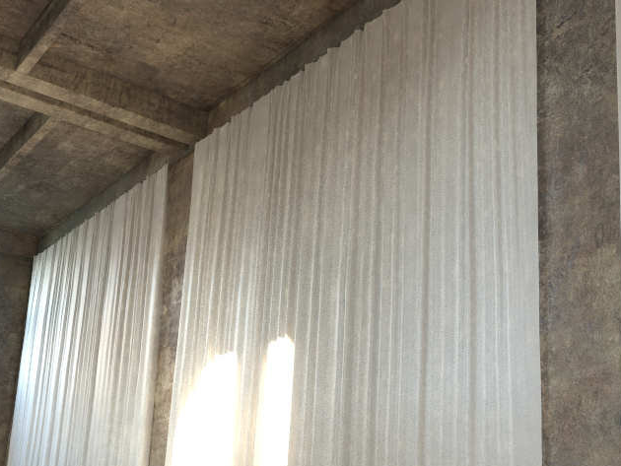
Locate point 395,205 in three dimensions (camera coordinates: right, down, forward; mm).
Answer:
(1050, -328, 10961)

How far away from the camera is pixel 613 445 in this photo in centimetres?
782

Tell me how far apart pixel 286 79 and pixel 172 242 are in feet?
13.2

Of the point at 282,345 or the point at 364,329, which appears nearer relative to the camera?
the point at 364,329

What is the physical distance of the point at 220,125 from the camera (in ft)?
52.4

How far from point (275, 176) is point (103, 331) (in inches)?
248

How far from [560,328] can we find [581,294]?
0.39 m

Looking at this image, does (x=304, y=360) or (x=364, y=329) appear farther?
(x=304, y=360)

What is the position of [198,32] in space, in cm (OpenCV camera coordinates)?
(-178, -315, 1410)

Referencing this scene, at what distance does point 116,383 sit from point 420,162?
8.59 metres

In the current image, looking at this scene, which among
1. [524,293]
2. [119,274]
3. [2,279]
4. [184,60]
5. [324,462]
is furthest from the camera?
[2,279]

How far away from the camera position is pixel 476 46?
10.6 metres

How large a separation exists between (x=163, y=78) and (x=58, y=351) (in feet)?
24.5

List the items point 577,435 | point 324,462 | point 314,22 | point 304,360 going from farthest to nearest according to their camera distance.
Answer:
point 314,22 → point 304,360 → point 324,462 → point 577,435

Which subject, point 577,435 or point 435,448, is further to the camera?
point 435,448

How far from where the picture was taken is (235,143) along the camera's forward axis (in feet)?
48.9

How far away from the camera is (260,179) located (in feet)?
45.7

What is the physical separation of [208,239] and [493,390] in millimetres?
7118

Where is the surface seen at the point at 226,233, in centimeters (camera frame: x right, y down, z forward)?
(-139, 1, 1434)

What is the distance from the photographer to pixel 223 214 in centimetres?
1466

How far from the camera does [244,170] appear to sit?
14.4 metres

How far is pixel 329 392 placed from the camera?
1109cm

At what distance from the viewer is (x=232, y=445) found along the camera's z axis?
12.6 metres
